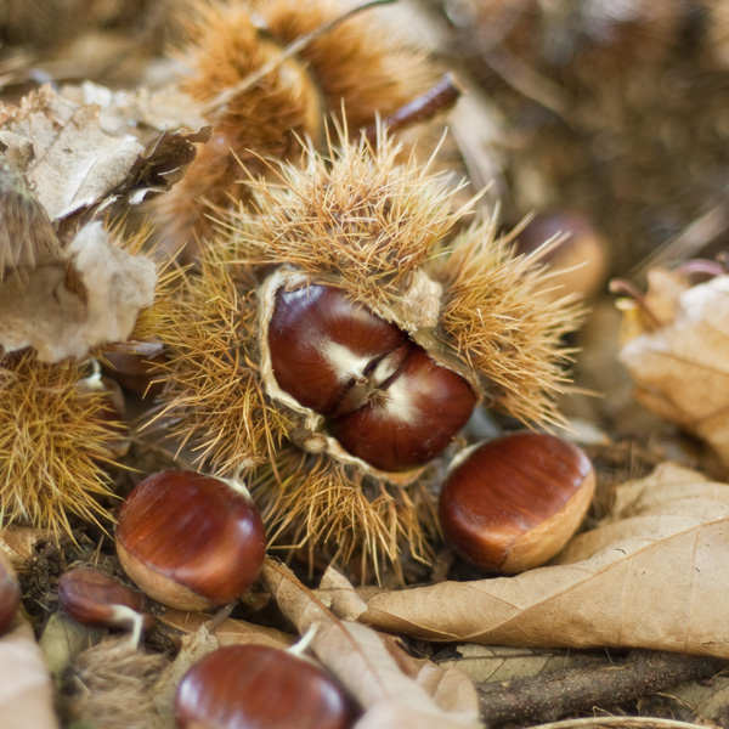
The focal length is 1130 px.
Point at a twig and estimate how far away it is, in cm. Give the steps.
Pixel: (420, 107)
Edge pixels: (367, 137), (458, 86)
Apparent size = √((458 - 367)² + (137 - 86)²) = 104 px
Physical size ≈ 2.2 cm
Distance from the camera = focal length · physical size / apparent size = 1130 · 2.2 / 104 = 23.9 cm
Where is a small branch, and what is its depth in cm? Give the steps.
Pixel: (591, 688)
Edge pixels: (481, 707), (724, 661)
Apparent size = √((724 - 481)² + (707 - 661)²) = 247 px
Physical size ≈ 4.4 cm
Distance from the camera = focal length · physical size / apparent size = 1130 · 4.4 / 247 = 20.1 cm
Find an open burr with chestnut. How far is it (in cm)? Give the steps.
Pixel: (354, 348)
Edge pixels: (230, 472), (481, 224)
Apparent size = √((481 - 230)² + (472 - 224)²) = 353 px
Physical size ≈ 6.9 cm
Distance from the camera = focal length · physical size / apparent size = 1130 · 6.9 / 353 = 22.1 cm
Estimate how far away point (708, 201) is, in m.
0.315
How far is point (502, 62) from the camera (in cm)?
32.4
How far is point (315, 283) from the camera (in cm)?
21.4
